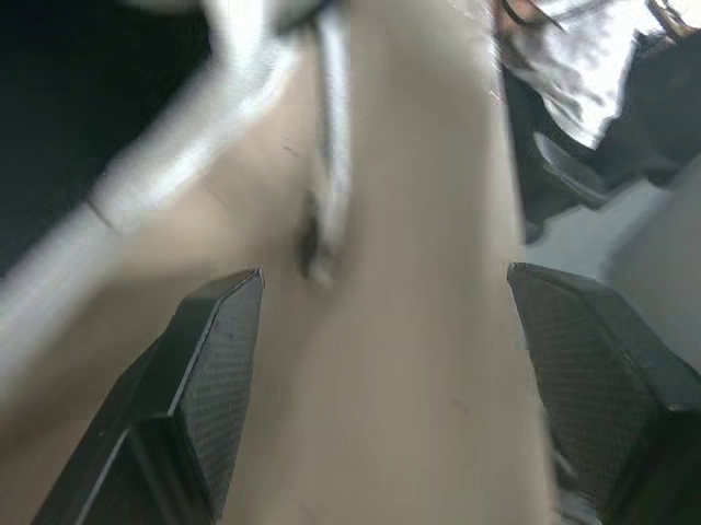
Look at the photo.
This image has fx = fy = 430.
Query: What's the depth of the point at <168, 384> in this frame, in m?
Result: 0.062 meters
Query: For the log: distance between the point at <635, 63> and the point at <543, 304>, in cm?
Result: 101.3 centimeters
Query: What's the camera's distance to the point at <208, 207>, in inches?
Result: 4.6 inches
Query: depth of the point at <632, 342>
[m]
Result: 0.066 meters
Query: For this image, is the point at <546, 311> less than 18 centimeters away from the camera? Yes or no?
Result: Yes
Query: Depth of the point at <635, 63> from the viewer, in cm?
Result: 85.6 centimeters
